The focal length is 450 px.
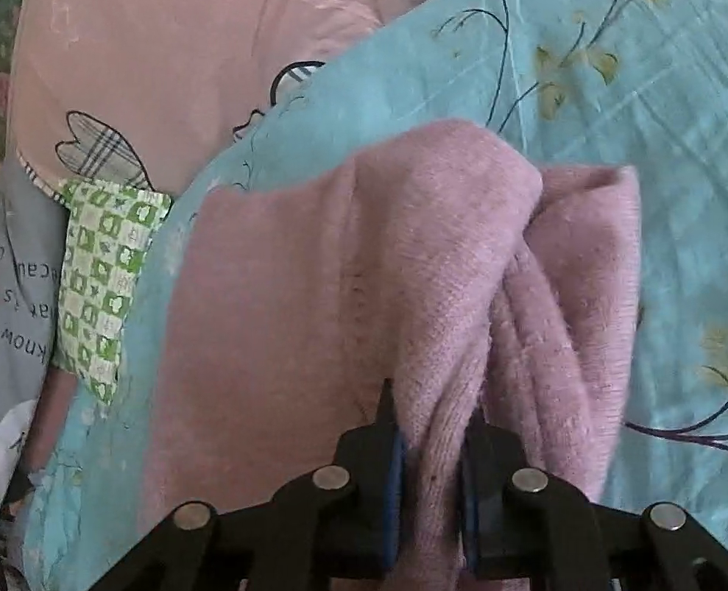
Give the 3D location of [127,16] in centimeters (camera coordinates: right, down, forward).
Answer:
(-23.6, -25.7, 33.1)

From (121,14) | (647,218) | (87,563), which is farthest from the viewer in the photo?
(87,563)

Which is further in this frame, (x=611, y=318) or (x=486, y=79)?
(x=486, y=79)

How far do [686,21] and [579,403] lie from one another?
15.2 centimetres

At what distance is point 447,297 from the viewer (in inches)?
4.44

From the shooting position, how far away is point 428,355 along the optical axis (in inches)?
4.21

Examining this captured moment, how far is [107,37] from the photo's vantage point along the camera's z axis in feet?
1.17

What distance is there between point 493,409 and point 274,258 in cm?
13.6

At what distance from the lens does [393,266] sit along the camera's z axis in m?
0.13

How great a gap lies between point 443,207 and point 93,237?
26.15 inches

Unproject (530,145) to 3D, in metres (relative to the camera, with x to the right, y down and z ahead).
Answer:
(0.070, -0.065, 0.178)

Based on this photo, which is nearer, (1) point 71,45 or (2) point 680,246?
(2) point 680,246

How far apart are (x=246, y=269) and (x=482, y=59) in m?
0.17

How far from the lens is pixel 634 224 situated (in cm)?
12.5

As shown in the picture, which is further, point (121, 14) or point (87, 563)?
point (87, 563)

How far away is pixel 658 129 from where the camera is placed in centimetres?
12.6

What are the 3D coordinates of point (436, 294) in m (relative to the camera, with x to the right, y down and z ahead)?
(0.018, 0.000, 0.114)

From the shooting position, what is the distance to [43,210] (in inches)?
25.75

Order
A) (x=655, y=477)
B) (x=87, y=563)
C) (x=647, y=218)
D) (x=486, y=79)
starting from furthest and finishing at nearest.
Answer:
(x=87, y=563) > (x=486, y=79) > (x=647, y=218) > (x=655, y=477)

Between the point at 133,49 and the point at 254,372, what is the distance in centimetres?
37.8

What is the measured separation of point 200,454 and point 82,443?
63.1 centimetres

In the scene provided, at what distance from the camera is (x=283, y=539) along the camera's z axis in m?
0.07

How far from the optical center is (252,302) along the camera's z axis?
0.21 meters
